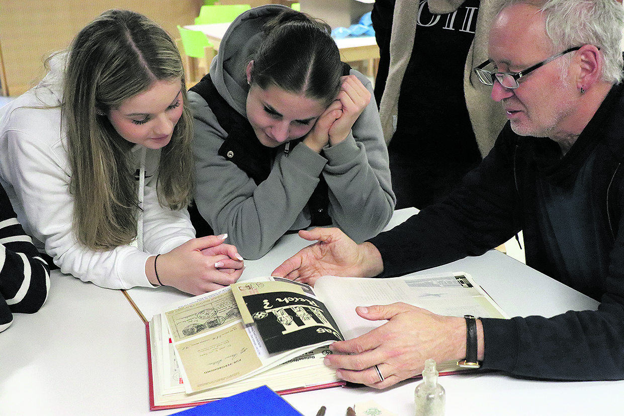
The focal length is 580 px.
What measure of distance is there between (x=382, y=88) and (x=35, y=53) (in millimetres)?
4666

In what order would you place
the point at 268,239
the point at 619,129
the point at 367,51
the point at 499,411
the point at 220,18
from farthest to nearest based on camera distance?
1. the point at 220,18
2. the point at 367,51
3. the point at 268,239
4. the point at 619,129
5. the point at 499,411

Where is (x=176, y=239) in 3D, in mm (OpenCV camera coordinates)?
(-339, 79, 1441)

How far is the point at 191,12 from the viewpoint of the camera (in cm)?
646

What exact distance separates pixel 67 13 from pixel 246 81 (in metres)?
5.09

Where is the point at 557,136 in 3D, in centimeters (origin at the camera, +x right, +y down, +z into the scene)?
(55, -16, 128)

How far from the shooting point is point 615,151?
114 centimetres

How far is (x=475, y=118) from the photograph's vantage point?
1945mm

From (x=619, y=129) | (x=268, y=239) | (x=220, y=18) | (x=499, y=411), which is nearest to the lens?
(x=499, y=411)

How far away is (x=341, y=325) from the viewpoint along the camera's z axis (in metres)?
1.06

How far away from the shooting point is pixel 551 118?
48.6 inches

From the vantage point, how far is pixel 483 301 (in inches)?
46.4

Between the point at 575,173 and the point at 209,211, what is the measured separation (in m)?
0.89

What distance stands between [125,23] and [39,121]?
0.94 ft

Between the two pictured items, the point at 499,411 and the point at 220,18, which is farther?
the point at 220,18

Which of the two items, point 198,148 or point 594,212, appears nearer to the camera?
point 594,212

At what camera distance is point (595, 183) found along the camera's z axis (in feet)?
3.90

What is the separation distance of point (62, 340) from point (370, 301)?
1.96 feet

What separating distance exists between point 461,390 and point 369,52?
11.3ft

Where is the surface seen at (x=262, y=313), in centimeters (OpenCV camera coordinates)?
(-9, 19, 103)

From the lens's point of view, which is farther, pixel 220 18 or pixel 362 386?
pixel 220 18

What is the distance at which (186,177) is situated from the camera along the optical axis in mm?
1460

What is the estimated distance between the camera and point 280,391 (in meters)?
0.92
